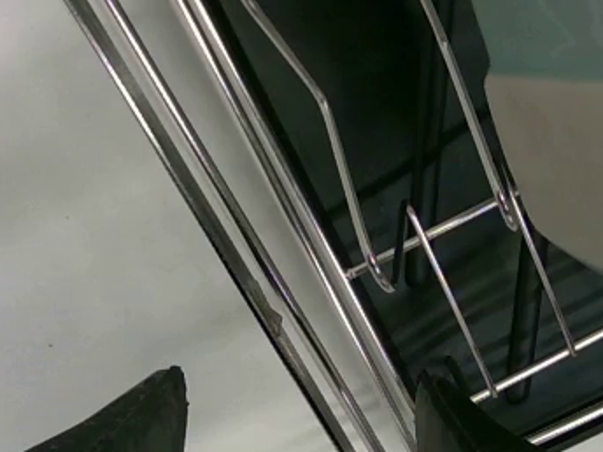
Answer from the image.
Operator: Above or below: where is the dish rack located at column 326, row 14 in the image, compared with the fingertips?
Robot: In the image, the dish rack located at column 326, row 14 is above the fingertips.
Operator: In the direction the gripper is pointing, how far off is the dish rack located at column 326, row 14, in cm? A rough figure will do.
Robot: In the gripper's forward direction, the gap from the tips to the dish rack located at column 326, row 14 measures 12 centimeters.
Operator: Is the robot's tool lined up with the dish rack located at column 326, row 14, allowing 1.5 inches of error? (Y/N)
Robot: Y.
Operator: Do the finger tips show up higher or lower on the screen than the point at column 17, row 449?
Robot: In the photo, the finger tips appear higher than the point at column 17, row 449.
